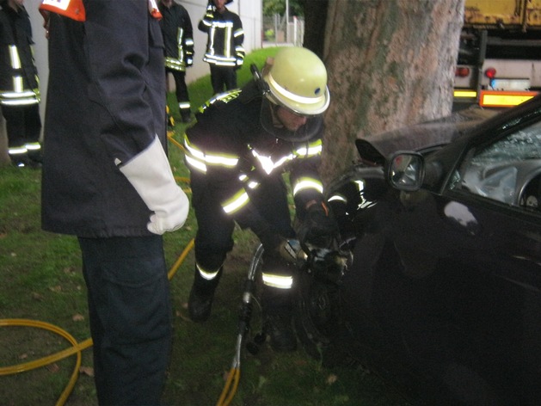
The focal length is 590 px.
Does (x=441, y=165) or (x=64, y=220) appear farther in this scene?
(x=441, y=165)

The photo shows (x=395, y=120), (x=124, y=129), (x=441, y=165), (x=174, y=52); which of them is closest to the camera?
(x=124, y=129)

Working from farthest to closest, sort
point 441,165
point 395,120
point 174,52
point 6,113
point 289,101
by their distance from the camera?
point 174,52
point 6,113
point 395,120
point 289,101
point 441,165

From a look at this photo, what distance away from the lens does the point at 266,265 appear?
329cm

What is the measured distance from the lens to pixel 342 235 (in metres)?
2.87

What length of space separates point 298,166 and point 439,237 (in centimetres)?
125

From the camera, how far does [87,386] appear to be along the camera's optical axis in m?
3.05

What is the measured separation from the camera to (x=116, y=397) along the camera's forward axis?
6.93 ft

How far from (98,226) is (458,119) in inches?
79.3

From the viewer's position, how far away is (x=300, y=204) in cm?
319

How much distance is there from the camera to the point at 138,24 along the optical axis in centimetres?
176

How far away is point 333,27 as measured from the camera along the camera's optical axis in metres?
4.10

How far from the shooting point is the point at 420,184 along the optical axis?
2285 millimetres

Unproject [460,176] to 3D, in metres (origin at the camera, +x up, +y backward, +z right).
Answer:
(0.10, -2.26, 0.72)

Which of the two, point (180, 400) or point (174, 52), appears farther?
point (174, 52)

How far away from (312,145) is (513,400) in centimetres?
179

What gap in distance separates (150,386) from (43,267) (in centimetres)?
255

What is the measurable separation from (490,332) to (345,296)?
2.71 ft

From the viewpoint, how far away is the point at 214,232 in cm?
332

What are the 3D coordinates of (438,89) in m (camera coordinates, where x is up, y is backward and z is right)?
(0.77, -4.05, 1.14)

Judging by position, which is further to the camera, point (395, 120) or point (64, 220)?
point (395, 120)

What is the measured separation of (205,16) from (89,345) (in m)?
7.16

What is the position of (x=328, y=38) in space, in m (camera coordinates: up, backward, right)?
(1.16, -4.17, 0.40)
